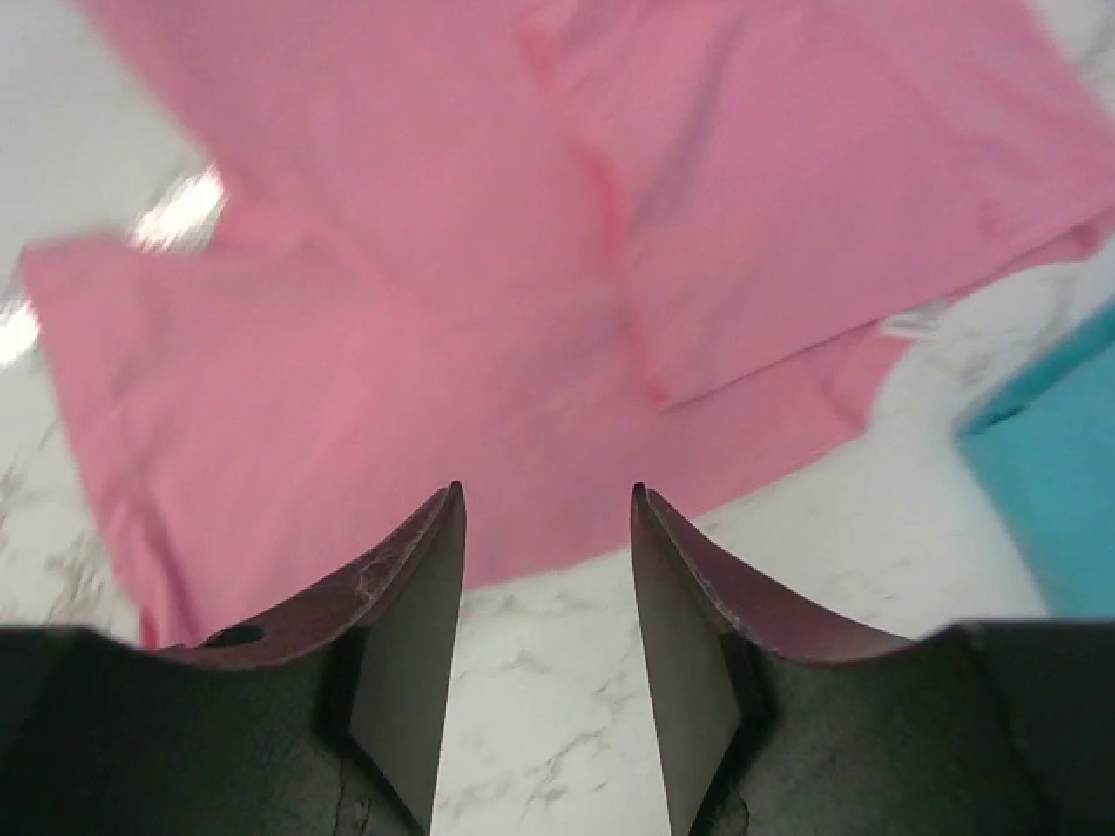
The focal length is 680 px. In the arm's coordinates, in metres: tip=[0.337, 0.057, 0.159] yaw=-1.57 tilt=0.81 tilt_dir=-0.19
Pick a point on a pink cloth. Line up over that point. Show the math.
Pink cloth: at (436, 314)
Where the gripper would land: (481, 444)
Gap right in the image ≈ -0.018 m
Gap up in the image ≈ 0.055 m
Image right, in the arm's axes = (cos(yaw), sin(yaw)) = (cos(-1.57), sin(-1.57)) = (0.001, -1.000)
Image up, in the arm's axes = (-sin(yaw), cos(yaw)) = (1.000, 0.001)
Move = gap right · image right + gap up · image up = -0.018 · (0.001, -1.000) + 0.055 · (1.000, 0.001) = (0.055, 0.018) m
Target = tip + move = (0.337, 0.057) + (0.055, 0.018) = (0.392, 0.075) m
Length of the move = √(0.055² + 0.018²) = 0.058 m
Lined up already (within 0.02 m)? 0.058 ≥ 0.02, so no
